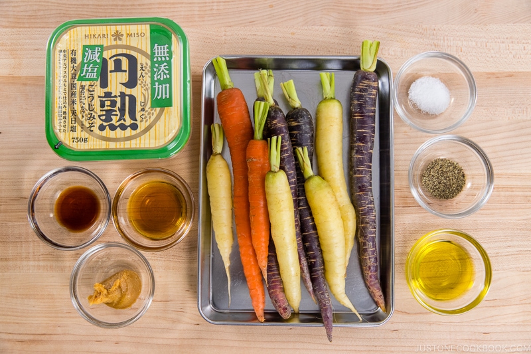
Query: Need depth of point (140, 232) from the camera. Tell me briefly.
Result: Looks like 395mm.
Query: In three-dimensional space, how far apart are the orange carrot @ (241, 182) and the purple carrot @ (364, 166)? Tell me briefly.
Result: About 108mm, straight-line.
Query: The glass bowl of olive oil @ (448, 271) — depth? Tell me briefly.
Result: That's 399mm.
Query: Quick one: depth of the metal baking tray? Tell me briefly.
Result: Depth: 399mm.
Query: How far does the miso container @ (117, 89) sit from the metal baking tray @ (381, 193)? Tell me briefly.
Result: Estimated: 251mm.
